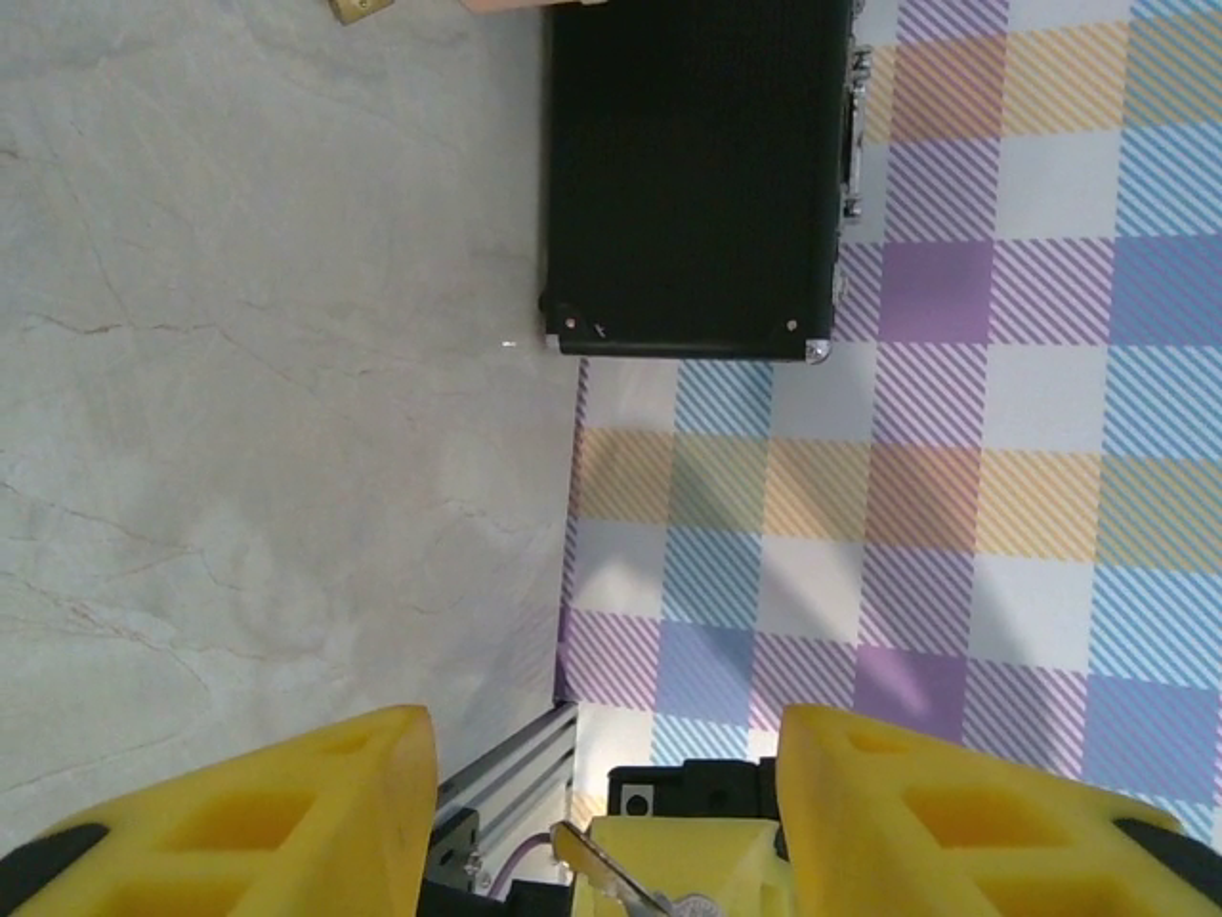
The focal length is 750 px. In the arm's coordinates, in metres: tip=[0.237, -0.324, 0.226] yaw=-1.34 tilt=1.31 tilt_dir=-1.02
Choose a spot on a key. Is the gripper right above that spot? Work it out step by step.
Key: pixel (608, 870)
Going straight down, the gripper lands: left of the image
Error right in the image ≈ 0.023 m
Error up in the image ≈ -0.035 m
Image right, in the arm's axes = (cos(yaw), sin(yaw)) = (cos(-1.34), sin(-1.34)) = (0.229, -0.973)
Image up, in the arm's axes = (-sin(yaw), cos(yaw)) = (0.973, 0.229)
Move = error right * image right + error up * image up = 0.023 * (0.229, -0.973) + (-0.035) * (0.973, 0.229) = (-0.029, -0.030) m
New position = tip + move = (0.237, -0.324) + (-0.029, -0.030) = (0.208, -0.354) m
Distance to move = sqrt((-0.029)^2 + (-0.030)^2) = 0.042 m
Lined up (within 0.02 m)? 0.042 >= 0.02, so no
